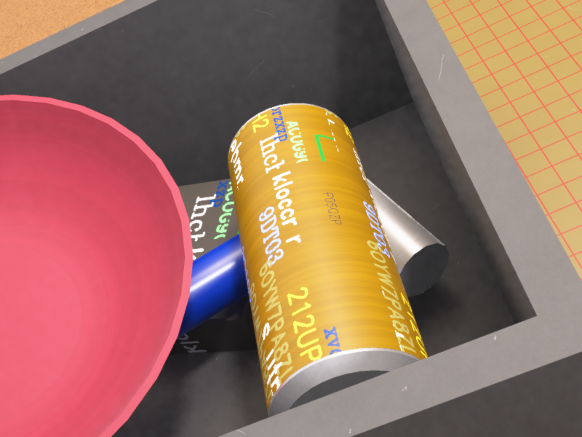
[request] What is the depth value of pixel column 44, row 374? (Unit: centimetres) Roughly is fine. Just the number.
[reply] 33
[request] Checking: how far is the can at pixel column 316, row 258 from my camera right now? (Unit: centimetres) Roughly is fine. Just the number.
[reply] 27
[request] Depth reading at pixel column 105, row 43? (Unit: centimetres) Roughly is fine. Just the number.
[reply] 40
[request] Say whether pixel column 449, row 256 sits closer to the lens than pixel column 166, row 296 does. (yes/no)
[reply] no
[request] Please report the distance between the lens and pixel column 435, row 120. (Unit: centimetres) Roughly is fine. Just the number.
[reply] 31
